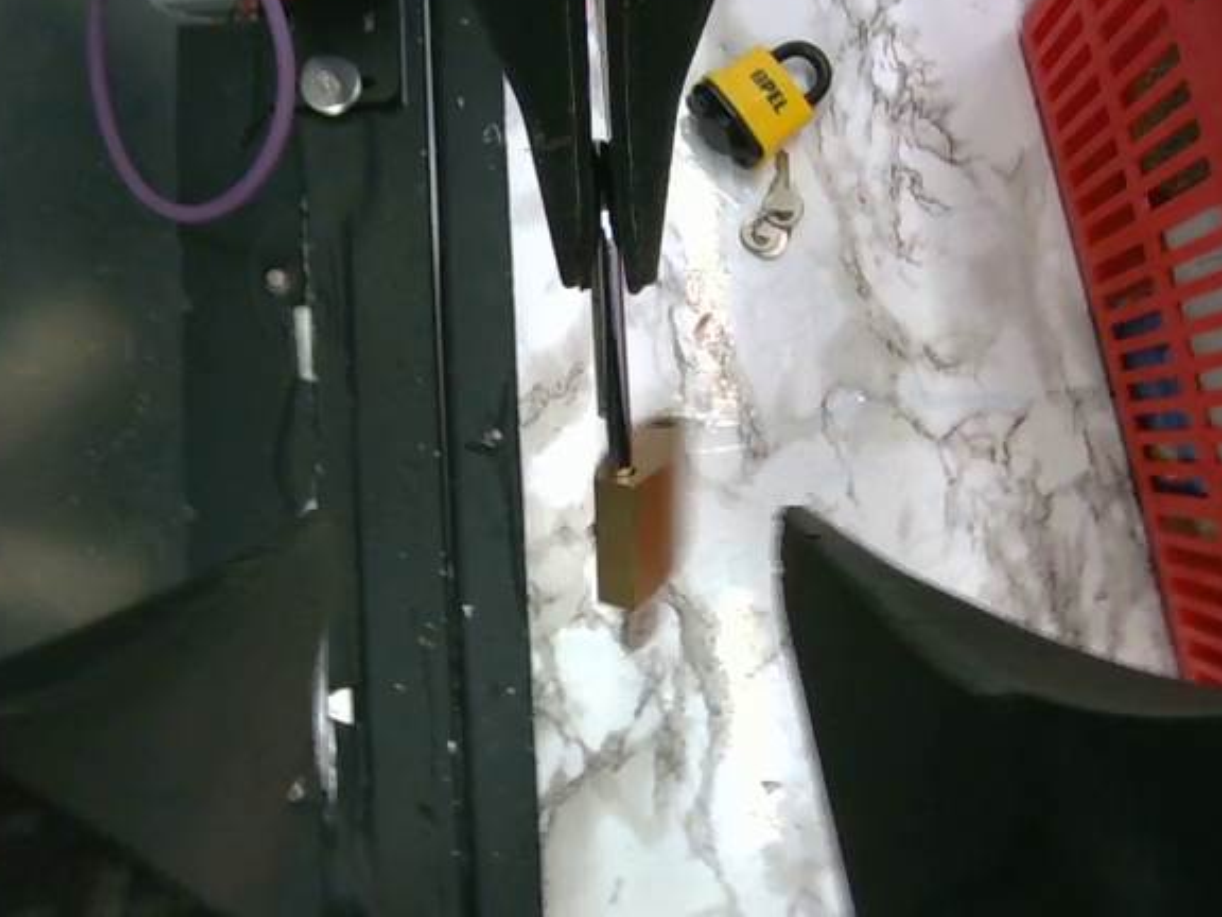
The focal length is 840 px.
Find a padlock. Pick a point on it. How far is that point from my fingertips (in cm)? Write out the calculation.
Where the fingertips would meet: at (554, 522), depth ≈ 14.9 cm
Padlock: at (749, 109), depth ≈ 38.5 cm
Ahead = object depth - fingertip depth = 38.5 - 14.9 = 23.6 cm
Right of the fingertips ≈ 8.1 cm
Down from the fingertips ≈ -16.0 cm
Distance = sqrt(ahead^2 + right^2 + down^2) = sqrt(23.6^2 + 8.1^2 + (-16.0)^2) = 29.6 cm
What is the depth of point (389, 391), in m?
0.405
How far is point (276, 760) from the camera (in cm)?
11.8
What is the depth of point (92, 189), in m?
0.411
